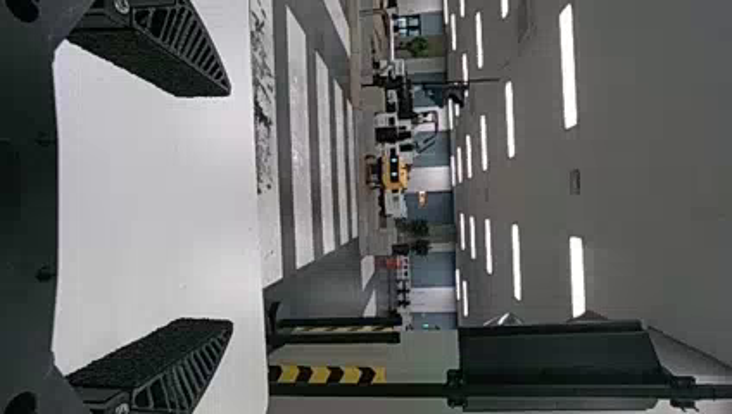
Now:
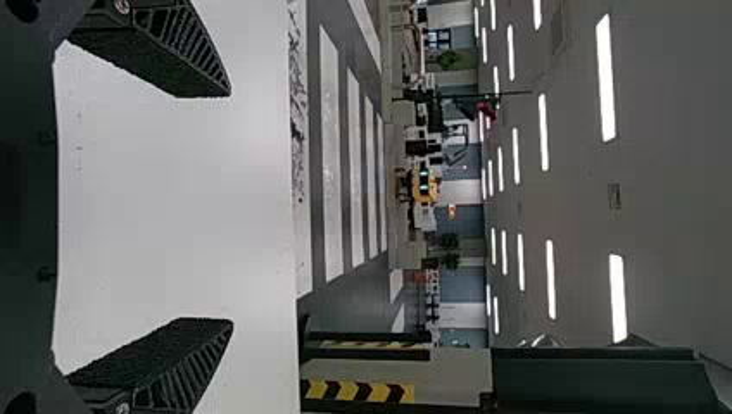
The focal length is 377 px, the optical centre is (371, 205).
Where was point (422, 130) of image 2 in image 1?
[392, 117]
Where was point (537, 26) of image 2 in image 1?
[504, 14]
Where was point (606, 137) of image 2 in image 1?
[568, 124]
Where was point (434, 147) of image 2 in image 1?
[404, 134]
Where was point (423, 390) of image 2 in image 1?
[394, 371]
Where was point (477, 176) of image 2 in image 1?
[446, 163]
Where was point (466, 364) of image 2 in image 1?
[435, 344]
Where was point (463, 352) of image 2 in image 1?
[432, 333]
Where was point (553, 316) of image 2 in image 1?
[518, 297]
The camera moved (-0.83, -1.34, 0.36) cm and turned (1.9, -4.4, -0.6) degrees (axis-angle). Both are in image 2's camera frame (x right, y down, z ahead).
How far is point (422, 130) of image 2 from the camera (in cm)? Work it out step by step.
Same point in image 1: (392, 117)
Lens distortion: small
With the camera's turn undone = (392, 117) rotated by (-1.9, 4.4, 0.6) degrees = (422, 130)
Shift in x = 422 - 422 = 0 px, too small to triangulate
Depth ≈ 903.8 cm
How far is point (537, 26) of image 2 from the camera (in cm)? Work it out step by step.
Same point in image 1: (504, 14)
Lens distortion: small
With the camera's turn undone = (504, 14) rotated by (-1.9, 4.4, 0.6) degrees = (537, 25)
Shift in y = 25 - 26 = -1 px, too small to triangulate
Depth ≈ 620.9 cm
